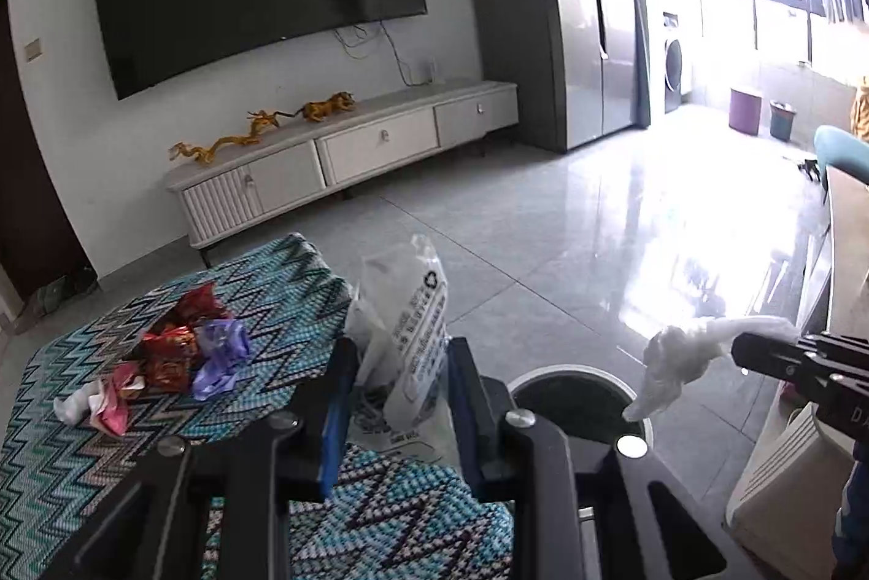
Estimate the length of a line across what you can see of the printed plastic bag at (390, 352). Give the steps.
Actual size ≈ 2.6 cm
Edges: (359, 354), (446, 349)
Size in pixels = √((446 − 359)² + (354 − 349)²) = 87 px
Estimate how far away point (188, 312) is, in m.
0.377
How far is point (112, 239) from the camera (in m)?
1.420
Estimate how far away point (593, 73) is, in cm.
175.5
